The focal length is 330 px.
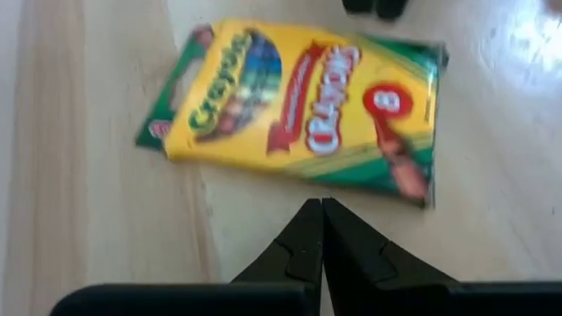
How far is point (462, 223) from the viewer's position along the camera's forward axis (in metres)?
0.113

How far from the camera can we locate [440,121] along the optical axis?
133 mm

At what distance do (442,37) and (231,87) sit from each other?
0.337ft

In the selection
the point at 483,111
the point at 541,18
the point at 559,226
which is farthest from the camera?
the point at 541,18

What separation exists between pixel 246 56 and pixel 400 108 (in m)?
0.071

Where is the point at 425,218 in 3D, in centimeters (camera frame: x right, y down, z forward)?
(5.2, 2.1, 11.5)

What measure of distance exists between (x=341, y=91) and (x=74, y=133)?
4.59 inches

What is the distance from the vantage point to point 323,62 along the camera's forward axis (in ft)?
0.468

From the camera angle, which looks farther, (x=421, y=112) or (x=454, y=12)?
(x=454, y=12)

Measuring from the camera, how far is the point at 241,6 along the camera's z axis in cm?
17.7

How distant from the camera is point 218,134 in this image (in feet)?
0.434

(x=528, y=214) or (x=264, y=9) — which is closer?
(x=528, y=214)

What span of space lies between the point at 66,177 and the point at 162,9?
0.335 ft

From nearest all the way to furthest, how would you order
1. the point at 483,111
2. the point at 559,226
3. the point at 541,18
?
1. the point at 559,226
2. the point at 483,111
3. the point at 541,18

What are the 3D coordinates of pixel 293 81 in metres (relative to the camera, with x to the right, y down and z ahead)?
(0.005, -0.032, 0.139)

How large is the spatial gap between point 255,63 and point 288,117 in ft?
0.110

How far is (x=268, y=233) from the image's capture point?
0.387 ft

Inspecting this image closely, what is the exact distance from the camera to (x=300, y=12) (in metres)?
0.171

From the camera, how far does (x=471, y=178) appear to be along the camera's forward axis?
0.395ft

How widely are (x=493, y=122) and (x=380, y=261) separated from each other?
0.329ft

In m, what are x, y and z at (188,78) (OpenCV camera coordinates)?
(-0.042, -0.036, 0.152)

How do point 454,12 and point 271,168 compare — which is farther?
point 454,12

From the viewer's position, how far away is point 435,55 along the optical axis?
0.467ft
